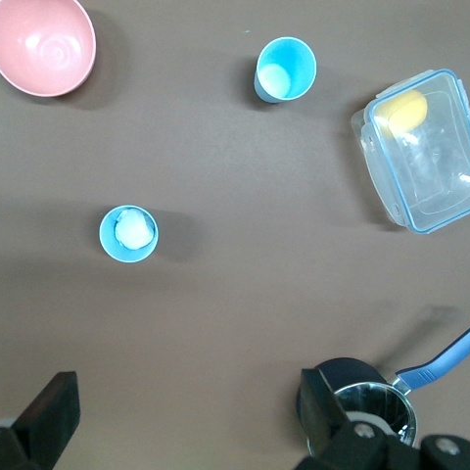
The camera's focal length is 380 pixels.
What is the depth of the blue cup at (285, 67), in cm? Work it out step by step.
Physical span ≈ 8.4 cm
Opposite edges: (285, 37), (285, 100)
Span in the image = 100 − 37 = 63 px
Distance from the camera = focal length × physical span ÷ span in the image = 380 × 8.4 ÷ 63 = 50.7 cm
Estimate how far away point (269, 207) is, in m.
0.585
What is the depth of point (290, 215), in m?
0.589
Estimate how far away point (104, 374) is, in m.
0.613
